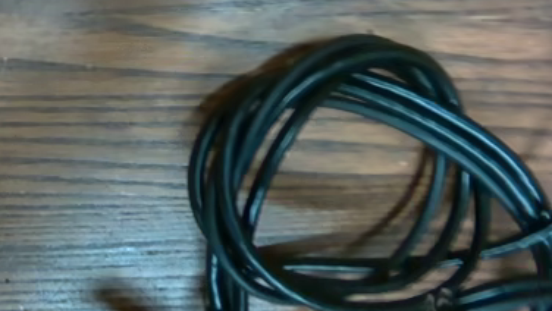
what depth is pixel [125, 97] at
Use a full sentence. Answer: Looking through the camera, pixel [125, 97] is about 140 millimeters away.
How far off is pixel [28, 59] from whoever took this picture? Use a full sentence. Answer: Looking through the camera, pixel [28, 59] is about 130 millimeters away.
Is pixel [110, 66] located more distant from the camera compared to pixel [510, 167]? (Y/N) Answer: N.
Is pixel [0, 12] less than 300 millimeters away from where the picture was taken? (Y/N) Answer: Y.
